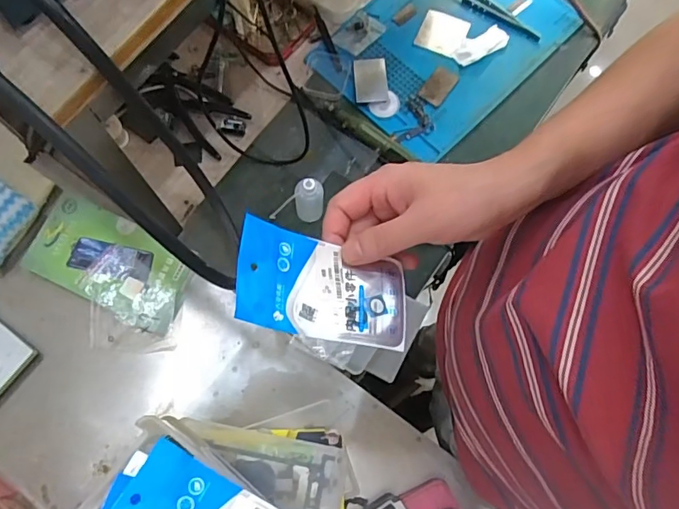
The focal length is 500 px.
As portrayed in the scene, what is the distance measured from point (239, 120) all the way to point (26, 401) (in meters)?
0.439

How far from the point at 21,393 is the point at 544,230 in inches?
22.72

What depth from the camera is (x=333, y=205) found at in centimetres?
34.9

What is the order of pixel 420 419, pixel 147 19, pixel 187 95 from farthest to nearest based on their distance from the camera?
pixel 420 419, pixel 187 95, pixel 147 19

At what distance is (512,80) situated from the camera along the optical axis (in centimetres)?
72.6

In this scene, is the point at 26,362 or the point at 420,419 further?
the point at 420,419

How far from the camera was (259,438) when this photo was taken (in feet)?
1.598

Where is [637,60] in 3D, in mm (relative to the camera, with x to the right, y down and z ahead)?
(211, -137, 374)

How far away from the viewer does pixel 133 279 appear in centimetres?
57.2

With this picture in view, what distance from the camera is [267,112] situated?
702 mm

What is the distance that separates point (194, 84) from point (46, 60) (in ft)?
1.107

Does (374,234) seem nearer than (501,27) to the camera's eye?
Yes

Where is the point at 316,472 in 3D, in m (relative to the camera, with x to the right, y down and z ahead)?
(-0.024, 0.214, 0.472)

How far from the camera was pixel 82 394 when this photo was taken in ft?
1.829

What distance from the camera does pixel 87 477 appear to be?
52.2 cm

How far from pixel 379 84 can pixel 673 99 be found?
1.408ft

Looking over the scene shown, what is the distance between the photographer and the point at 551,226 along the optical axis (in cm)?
36.2

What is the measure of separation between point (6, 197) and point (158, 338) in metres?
0.247

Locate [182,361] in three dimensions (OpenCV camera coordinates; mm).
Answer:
(-186, 127, 570)

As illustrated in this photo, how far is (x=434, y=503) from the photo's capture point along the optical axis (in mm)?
514

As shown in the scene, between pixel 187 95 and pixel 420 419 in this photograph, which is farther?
pixel 420 419

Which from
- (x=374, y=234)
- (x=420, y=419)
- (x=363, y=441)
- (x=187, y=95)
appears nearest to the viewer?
(x=374, y=234)

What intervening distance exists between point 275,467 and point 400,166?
31.4cm
